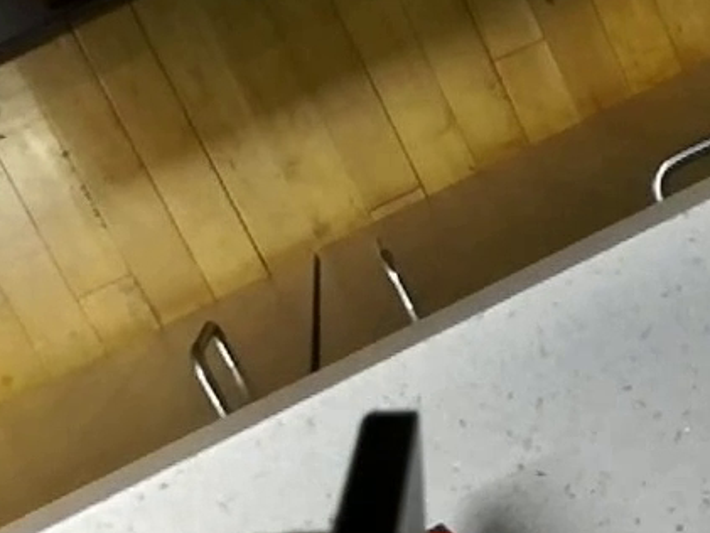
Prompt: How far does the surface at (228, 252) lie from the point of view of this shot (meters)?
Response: around 1.241 meters

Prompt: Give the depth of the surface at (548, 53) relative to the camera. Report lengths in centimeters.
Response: around 123.9 centimeters

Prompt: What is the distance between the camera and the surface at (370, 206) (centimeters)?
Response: around 124.2 centimeters

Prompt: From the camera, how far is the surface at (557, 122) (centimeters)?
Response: around 124.1 centimeters

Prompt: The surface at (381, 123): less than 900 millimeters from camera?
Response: no

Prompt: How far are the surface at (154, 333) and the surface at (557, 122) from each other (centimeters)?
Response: around 44.9 centimeters

